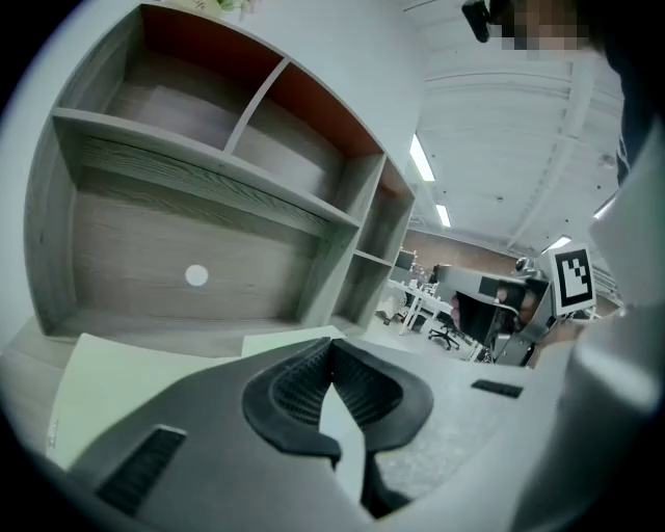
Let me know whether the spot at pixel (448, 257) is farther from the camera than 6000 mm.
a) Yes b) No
b
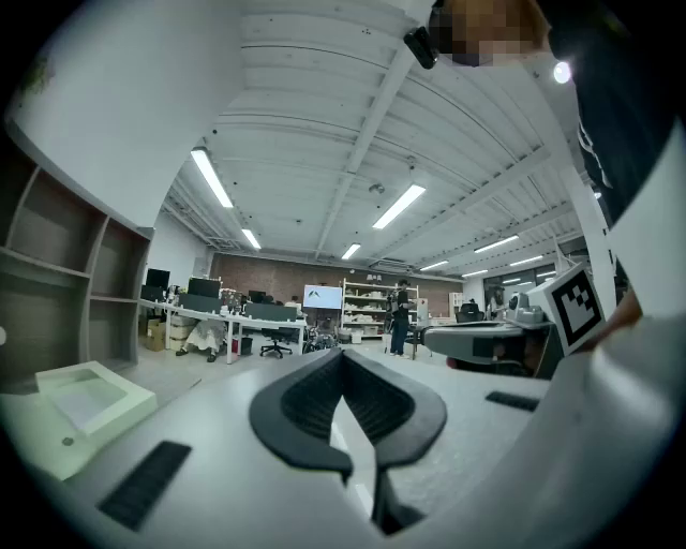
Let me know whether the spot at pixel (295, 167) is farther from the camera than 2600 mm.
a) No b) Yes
a
